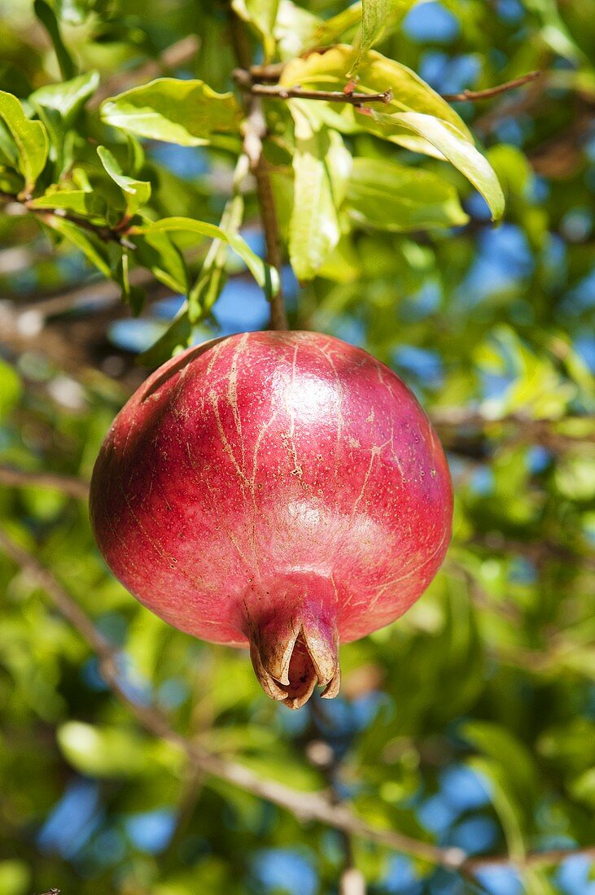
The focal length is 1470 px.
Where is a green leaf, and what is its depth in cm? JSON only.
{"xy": [371, 82], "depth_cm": 35.1}
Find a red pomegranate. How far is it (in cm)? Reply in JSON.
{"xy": [273, 501], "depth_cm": 31.5}
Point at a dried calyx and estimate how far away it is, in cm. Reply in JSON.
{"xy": [295, 654], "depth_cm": 34.0}
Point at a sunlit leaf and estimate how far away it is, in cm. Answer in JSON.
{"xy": [316, 194], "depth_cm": 36.6}
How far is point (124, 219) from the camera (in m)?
0.364
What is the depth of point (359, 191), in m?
0.403
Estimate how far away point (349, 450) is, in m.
0.320
